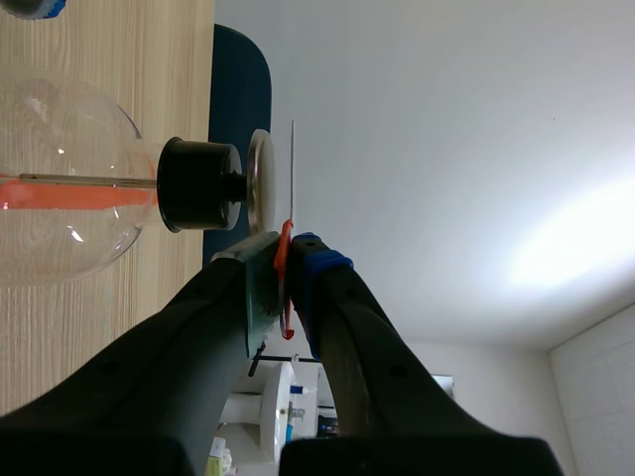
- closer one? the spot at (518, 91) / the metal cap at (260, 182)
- The metal cap at (260, 182).
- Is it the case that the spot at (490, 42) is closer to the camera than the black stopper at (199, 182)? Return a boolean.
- False
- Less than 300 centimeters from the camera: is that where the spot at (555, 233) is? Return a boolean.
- True
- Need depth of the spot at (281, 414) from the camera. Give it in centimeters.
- ~214 centimeters.
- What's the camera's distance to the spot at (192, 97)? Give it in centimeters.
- ~49 centimeters.
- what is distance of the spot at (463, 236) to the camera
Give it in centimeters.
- ~158 centimeters.
